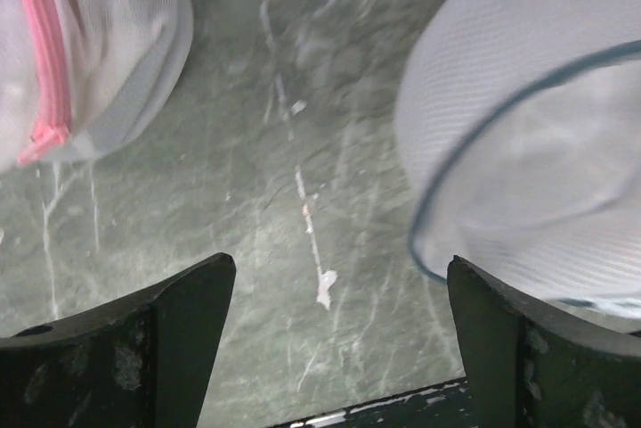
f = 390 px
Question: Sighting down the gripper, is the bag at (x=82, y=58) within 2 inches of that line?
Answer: no

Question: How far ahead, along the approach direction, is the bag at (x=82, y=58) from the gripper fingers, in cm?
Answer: Approximately 5.1 centimetres.

